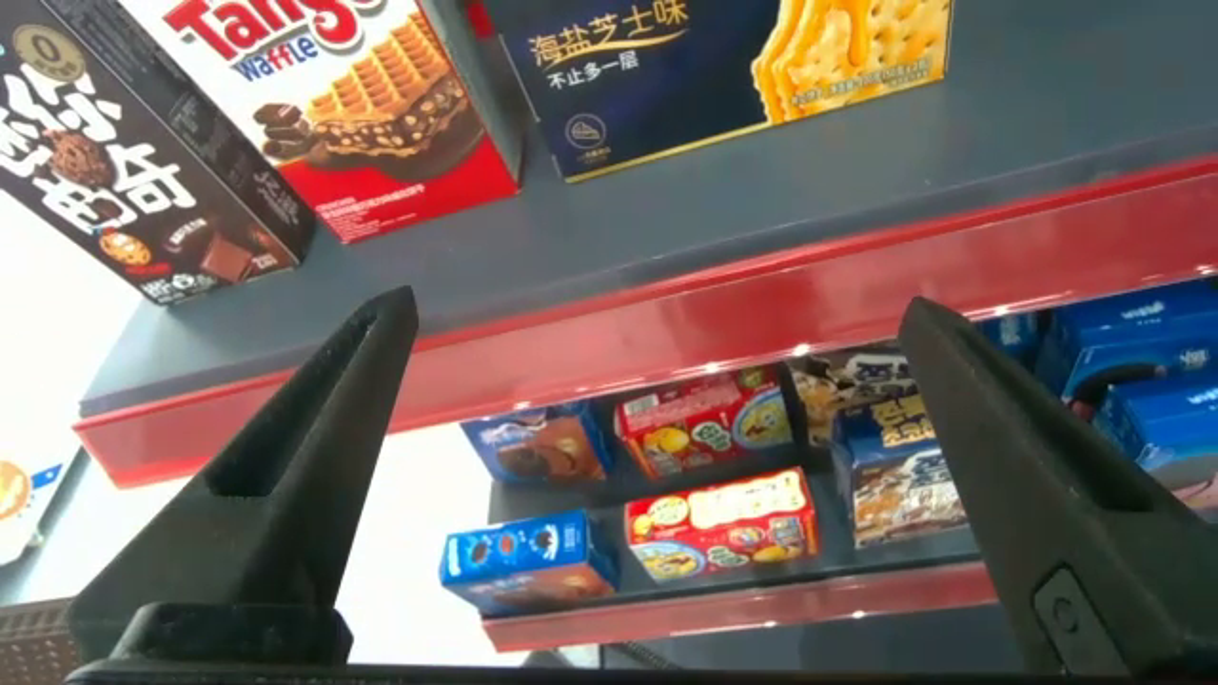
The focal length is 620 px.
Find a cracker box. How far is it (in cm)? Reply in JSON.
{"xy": [737, 524], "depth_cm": 48.0}
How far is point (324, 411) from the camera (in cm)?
9.2
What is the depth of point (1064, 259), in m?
0.202
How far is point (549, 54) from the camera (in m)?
0.229
